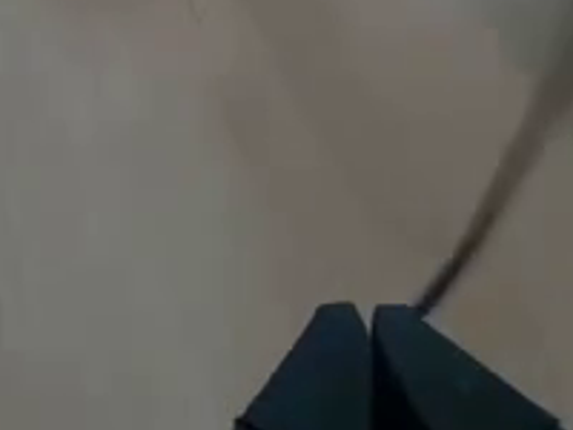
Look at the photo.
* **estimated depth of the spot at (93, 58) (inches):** 7
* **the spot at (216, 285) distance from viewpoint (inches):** 6
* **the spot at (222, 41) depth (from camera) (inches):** 7
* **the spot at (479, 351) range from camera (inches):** 6
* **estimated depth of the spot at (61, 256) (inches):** 7
